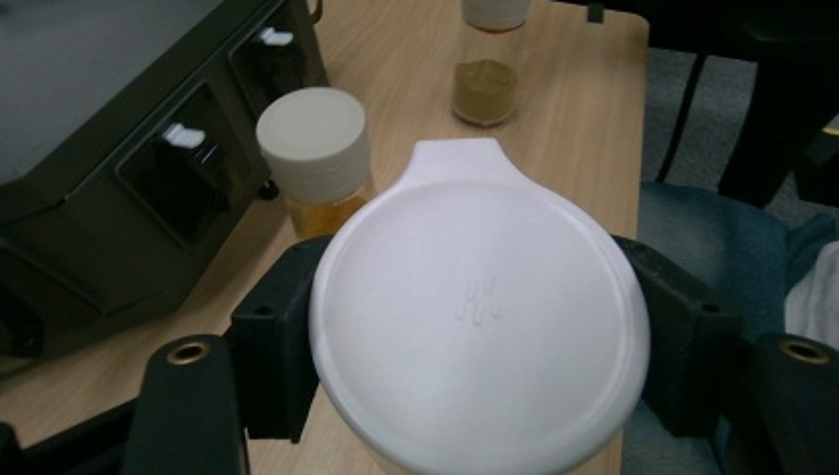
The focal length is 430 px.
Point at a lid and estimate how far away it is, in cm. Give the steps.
Location: (475, 268)
Endpoints: (352, 218), (606, 442)
Span in pixels = √((606 - 352)² + (442 - 218)²) = 339 px
Physical span ≈ 6.2 cm
Distance from the camera = focal length · physical span / span in pixels = 430 · 6.2 / 339 = 7.9 cm
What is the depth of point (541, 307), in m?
0.080
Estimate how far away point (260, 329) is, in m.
0.071
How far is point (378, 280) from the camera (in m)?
0.084
